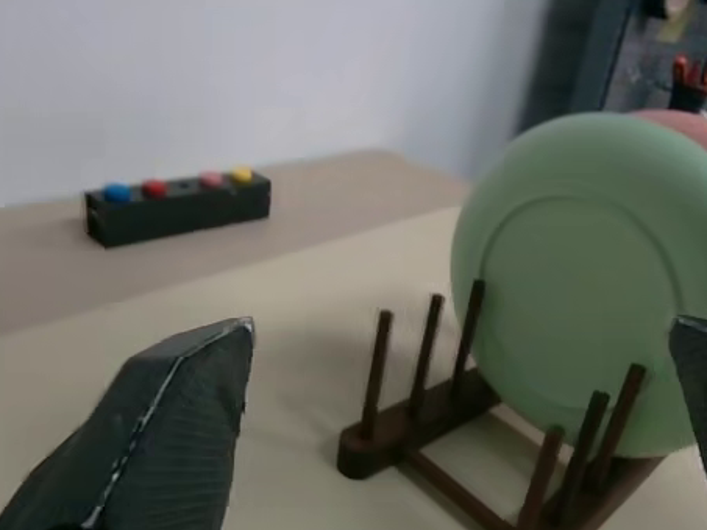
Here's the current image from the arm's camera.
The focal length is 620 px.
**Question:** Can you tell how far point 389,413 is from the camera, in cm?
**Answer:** 34.7 centimeters

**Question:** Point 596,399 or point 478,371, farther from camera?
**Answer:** Point 478,371

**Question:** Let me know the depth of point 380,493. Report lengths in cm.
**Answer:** 31.1 centimeters

